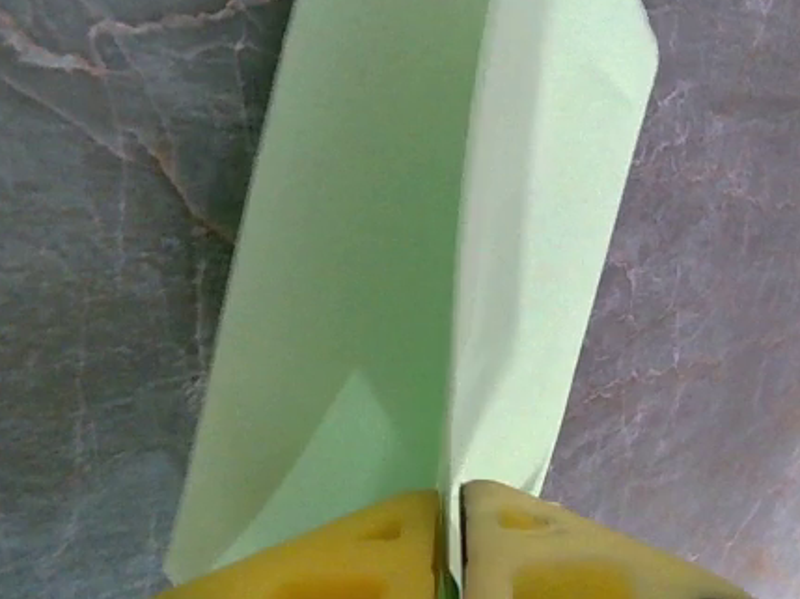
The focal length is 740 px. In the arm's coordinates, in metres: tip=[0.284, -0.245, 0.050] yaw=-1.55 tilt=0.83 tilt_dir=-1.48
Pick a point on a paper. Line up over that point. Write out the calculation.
Paper: at (345, 342)
Going straight down, the gripper lands at: (284, 404)
Error right in the image ≈ 0.012 m
Error up in the image ≈ 0.006 m
Image right, in the arm's axes = (cos(yaw), sin(yaw)) = (cos(-1.55), sin(-1.55)) = (0.021, -1.000)
Image up, in the arm's axes = (-sin(yaw), cos(yaw)) = (1.000, 0.021)
Move = error right × image right + error up × image up = 0.012 × (0.021, -1.000) + 0.006 × (1.000, 0.021) = (0.006, -0.012) m
Goal = tip + move = (0.284, -0.245) + (0.006, -0.012) = (0.290, -0.257) m
Length of the move = √(0.006² + (-0.012)²) = 0.013 m
Lined up before moving (within 0.02 m)? 0.013 < 0.02, so yes
